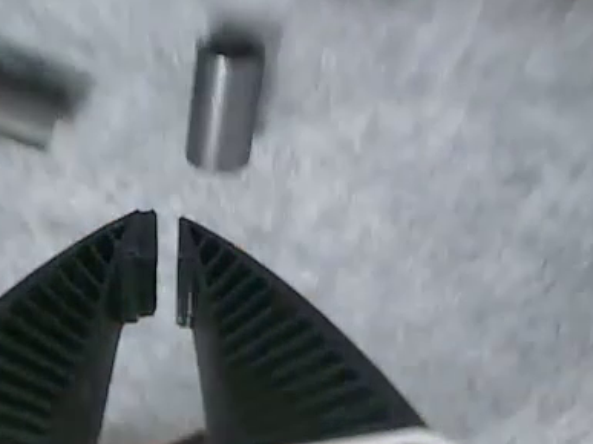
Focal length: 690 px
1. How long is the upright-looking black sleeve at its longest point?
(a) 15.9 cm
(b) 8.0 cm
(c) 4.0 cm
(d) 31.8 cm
c
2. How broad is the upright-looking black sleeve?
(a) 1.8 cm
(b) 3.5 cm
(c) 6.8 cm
a
